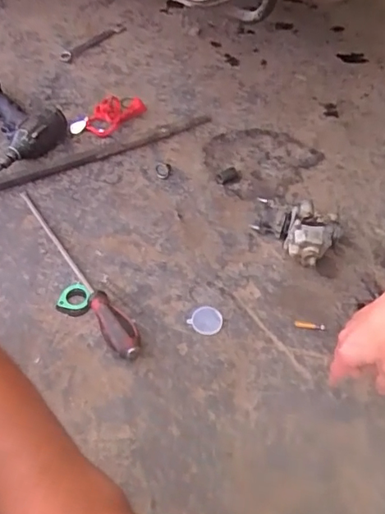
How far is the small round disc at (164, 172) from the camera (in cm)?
94.4
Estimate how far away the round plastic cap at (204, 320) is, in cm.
76.8
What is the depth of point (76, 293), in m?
0.782
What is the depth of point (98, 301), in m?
0.786
